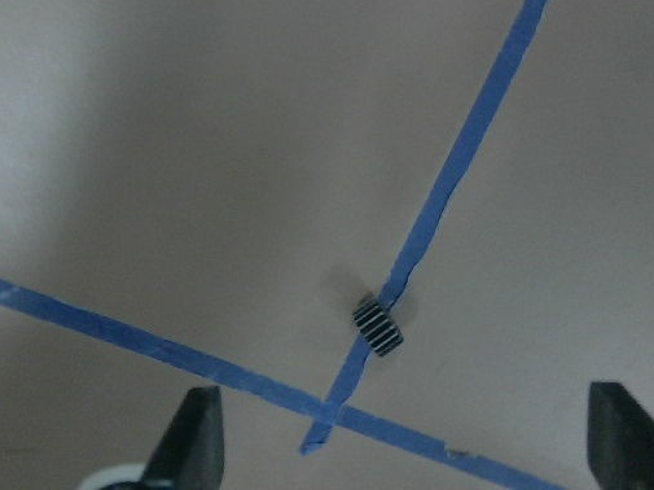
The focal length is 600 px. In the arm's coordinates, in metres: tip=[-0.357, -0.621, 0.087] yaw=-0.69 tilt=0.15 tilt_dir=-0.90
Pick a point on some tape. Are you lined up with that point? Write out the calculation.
Tape: at (525, 26)
Going straight down, the gripper lands at: (354, 288)
Error right in the image ~ 0.071 m
Error up in the image ~ 0.106 m
Image right, in the arm's axes = (cos(yaw), sin(yaw)) = (cos(-0.69), sin(-0.69)) = (0.771, -0.637)
Image up, in the arm's axes = (-sin(yaw), cos(yaw)) = (0.637, 0.771)
Move = error right * image right + error up * image up = 0.071 * (0.771, -0.637) + 0.106 * (0.637, 0.771) = (0.122, 0.036) m
Target = tip + move = (-0.357, -0.621) + (0.122, 0.036) = (-0.235, -0.585) m
Length of the move = sqrt(0.122**2 + 0.036**2) = 0.127 m
Lined up (within 0.02 m)? 0.127 >= 0.02, so no
